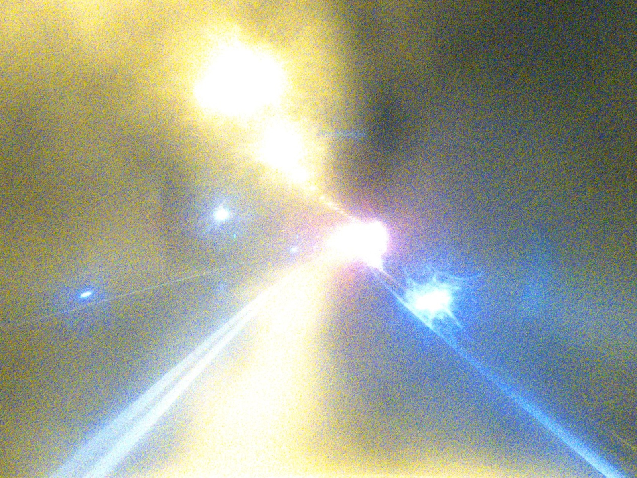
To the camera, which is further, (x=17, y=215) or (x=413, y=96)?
(x=413, y=96)

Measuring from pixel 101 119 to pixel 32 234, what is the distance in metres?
4.25

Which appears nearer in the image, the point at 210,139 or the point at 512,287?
the point at 512,287

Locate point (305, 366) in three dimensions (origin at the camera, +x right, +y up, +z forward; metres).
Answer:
(-0.16, -1.42, 7.59)

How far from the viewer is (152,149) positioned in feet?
75.6

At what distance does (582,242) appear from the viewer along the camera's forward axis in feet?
30.3

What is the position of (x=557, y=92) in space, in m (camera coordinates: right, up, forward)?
(3.65, 2.14, 9.79)

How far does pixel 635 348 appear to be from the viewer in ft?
23.8

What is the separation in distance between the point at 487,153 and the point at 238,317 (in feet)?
21.8

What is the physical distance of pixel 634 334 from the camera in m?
7.45

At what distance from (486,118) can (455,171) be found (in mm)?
4669

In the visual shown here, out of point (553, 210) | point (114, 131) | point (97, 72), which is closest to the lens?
point (553, 210)

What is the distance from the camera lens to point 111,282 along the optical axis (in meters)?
18.9

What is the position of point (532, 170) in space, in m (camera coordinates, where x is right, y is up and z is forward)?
(3.89, 1.19, 11.70)

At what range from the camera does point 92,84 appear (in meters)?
14.9

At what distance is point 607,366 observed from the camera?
7088 mm

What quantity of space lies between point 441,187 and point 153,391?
16.0 meters

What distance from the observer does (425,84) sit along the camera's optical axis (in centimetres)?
1552

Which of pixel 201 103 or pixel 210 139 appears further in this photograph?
pixel 210 139

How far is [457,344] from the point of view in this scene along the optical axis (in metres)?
9.35

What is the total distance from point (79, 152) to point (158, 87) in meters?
3.15

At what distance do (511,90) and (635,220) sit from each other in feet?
15.7

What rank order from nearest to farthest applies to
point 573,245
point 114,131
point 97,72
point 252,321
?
1. point 573,245
2. point 252,321
3. point 97,72
4. point 114,131
